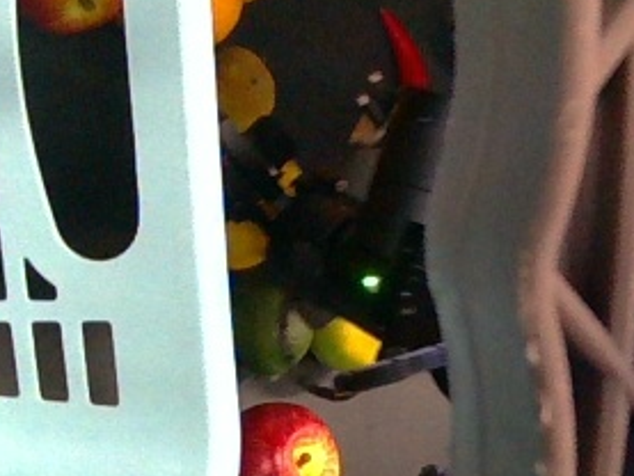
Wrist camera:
Input: So how far away from us is the point at x=218, y=376 in this picture? Roughly is fine.
Output: 24 cm.
Input: Depth reading at the point at x=202, y=259? Roughly is fine.
Output: 23 cm.
Input: The point at x=220, y=378 and the point at x=282, y=456: which of them is farther from the lens?
Output: The point at x=282, y=456.
Input: What depth does the camera see the point at x=202, y=42 at? Roughly is fine.
Output: 24 cm.
Input: is the point at x=630, y=451 closer than 8.4 cm to the camera
Reply YES or NO.
Output: YES.
